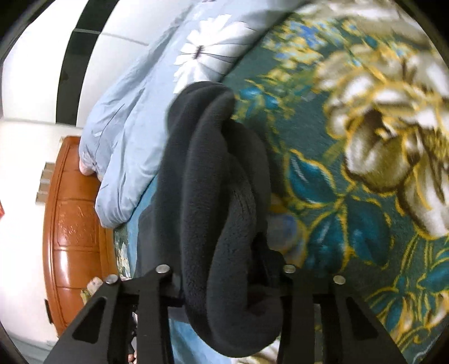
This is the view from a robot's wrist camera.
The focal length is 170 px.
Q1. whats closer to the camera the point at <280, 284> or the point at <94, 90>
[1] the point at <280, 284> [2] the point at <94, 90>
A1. [1] the point at <280, 284>

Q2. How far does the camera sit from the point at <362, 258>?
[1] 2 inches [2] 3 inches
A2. [2] 3 inches

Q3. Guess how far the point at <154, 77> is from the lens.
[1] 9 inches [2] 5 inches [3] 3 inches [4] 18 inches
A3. [4] 18 inches

